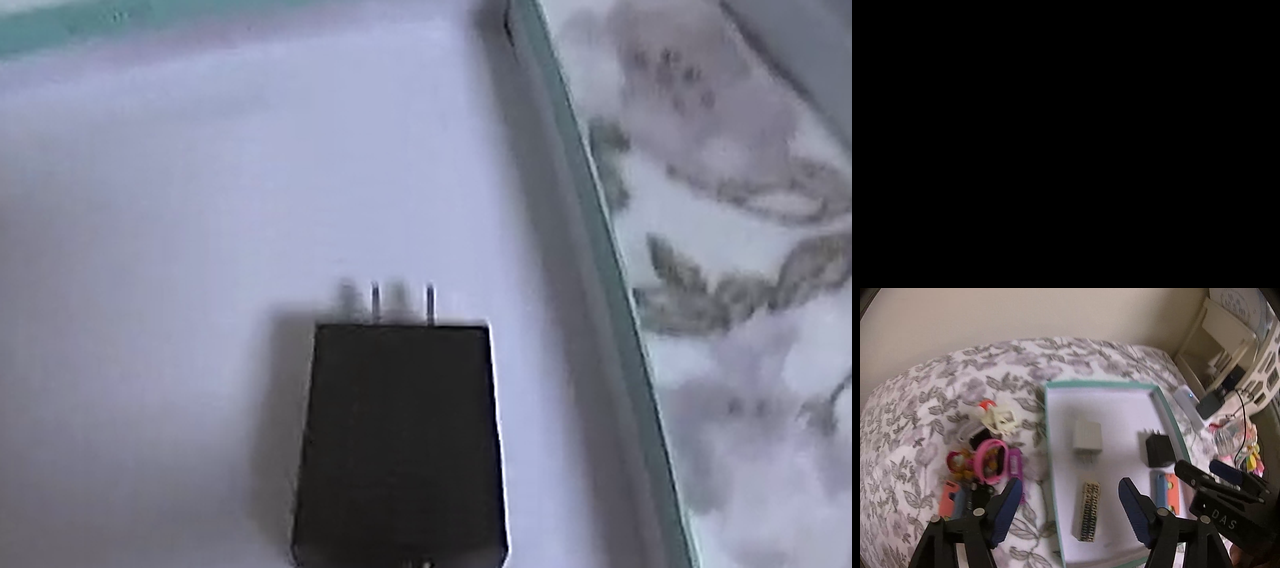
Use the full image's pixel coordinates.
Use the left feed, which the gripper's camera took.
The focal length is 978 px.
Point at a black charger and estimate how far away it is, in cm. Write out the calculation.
Pixel: (402, 452)
Edges: (301, 434), (499, 437)
Size in pixels = √((499 − 301)² + (437 − 434)²) = 198 px
Physical size ≈ 3.9 cm
Distance from the camera = focal length × physical size / size in pixels = 978 × 3.9 / 198 = 19.3 cm
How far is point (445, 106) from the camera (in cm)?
26.2
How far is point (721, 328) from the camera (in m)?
0.232
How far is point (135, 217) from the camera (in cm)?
25.3
